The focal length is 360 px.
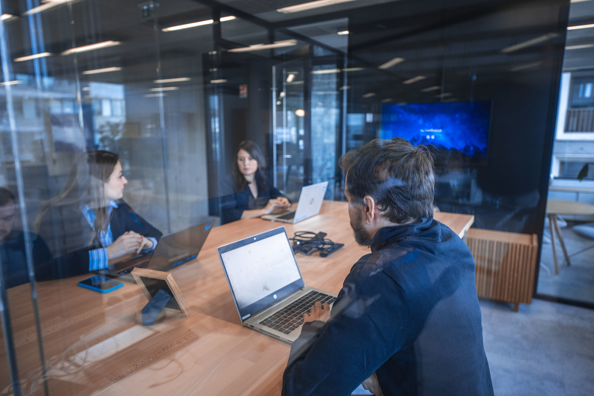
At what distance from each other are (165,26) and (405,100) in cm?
239

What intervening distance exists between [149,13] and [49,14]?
0.87 m

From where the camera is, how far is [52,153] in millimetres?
2529

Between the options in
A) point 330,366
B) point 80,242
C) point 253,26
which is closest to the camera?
point 330,366

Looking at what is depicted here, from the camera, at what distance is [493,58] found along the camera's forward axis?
125 inches

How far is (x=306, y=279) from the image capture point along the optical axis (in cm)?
155

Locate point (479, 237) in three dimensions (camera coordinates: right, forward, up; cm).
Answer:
(157, 314, -34)

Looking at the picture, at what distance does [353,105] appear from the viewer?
408 cm

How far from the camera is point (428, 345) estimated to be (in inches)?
34.5

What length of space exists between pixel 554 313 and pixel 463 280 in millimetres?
2729

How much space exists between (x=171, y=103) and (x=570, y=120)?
3.44 meters

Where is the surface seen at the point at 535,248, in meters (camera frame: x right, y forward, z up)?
(1.92, 2.95, -0.41)

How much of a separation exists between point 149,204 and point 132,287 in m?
2.27

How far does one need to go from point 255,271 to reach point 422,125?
258cm

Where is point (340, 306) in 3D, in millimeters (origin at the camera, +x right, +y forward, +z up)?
(101, 852, -252)

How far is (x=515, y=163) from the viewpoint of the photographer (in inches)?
124

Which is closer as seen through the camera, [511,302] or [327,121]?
[511,302]

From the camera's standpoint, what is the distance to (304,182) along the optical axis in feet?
14.9

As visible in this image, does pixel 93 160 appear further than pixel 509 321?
No

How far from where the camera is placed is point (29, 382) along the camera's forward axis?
96 centimetres

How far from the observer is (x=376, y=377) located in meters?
1.01

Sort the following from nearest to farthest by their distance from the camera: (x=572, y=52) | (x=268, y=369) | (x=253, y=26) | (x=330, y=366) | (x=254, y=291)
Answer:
(x=330, y=366) < (x=268, y=369) < (x=254, y=291) < (x=572, y=52) < (x=253, y=26)

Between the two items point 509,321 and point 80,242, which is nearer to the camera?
point 80,242
